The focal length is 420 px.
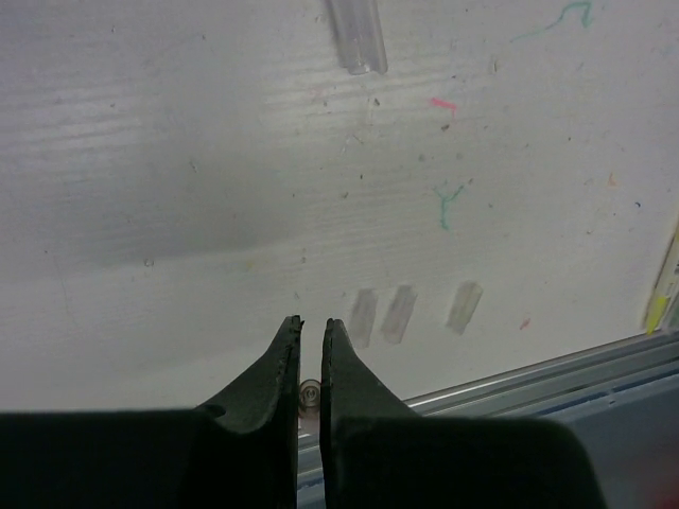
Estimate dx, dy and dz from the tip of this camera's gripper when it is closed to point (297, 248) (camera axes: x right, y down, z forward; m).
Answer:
(-0.014, -0.029, 0.038)

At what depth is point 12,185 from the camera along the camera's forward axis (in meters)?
0.14

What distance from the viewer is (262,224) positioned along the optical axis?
175 millimetres

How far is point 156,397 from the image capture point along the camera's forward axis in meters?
0.22

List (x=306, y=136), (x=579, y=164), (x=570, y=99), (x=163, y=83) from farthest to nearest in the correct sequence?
(x=579, y=164) > (x=570, y=99) > (x=306, y=136) > (x=163, y=83)

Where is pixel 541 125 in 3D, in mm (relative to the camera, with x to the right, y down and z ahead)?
(88, -60, 185)

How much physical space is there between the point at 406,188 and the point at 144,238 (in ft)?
0.37

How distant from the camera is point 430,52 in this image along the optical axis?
0.15 m

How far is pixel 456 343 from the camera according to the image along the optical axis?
10.24 inches

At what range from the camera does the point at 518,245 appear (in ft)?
0.74

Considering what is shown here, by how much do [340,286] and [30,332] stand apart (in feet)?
0.45

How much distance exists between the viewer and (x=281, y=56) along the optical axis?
0.14 m

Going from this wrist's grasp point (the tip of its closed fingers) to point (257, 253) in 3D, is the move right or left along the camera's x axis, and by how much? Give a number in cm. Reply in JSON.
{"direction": "left", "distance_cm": 3.1}

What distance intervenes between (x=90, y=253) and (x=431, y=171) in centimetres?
14.4

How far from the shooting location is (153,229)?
163 millimetres

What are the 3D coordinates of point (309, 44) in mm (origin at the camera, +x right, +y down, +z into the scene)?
(-13, -73, 140)

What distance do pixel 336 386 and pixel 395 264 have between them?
12.4 cm

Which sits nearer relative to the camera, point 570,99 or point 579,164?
point 570,99

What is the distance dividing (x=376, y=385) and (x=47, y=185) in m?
0.13

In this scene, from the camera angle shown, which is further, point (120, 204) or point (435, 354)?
point (435, 354)

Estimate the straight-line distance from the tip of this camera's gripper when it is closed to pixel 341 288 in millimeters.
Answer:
60

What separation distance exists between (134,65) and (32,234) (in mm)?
75

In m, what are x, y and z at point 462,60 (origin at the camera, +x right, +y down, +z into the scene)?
(0.045, -0.076, 0.158)

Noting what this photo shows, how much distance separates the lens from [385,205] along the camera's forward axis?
0.611ft

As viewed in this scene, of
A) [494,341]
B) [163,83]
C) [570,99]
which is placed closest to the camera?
[163,83]

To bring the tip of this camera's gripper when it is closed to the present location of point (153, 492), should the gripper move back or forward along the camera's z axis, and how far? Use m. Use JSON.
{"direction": "back", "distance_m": 0.115}

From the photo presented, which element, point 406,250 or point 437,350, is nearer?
point 406,250
